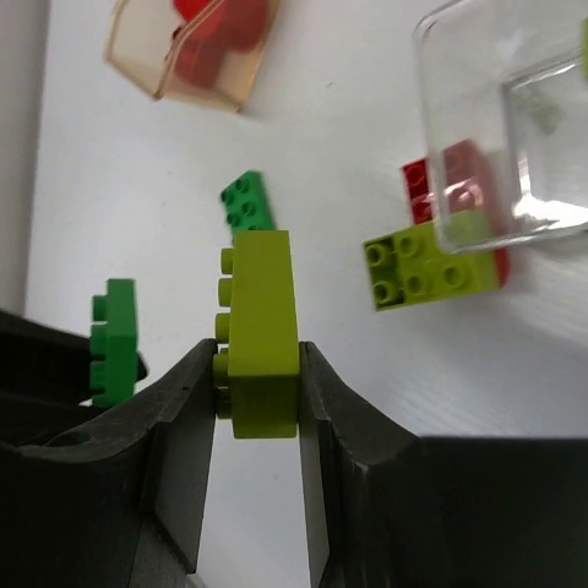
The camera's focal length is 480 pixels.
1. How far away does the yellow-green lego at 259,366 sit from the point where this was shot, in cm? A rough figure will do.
The camera is 13 cm from the yellow-green lego at 259,366.
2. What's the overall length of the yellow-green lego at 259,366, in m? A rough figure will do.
I'd guess 0.07 m.
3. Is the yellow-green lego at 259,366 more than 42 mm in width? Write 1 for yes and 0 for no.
0
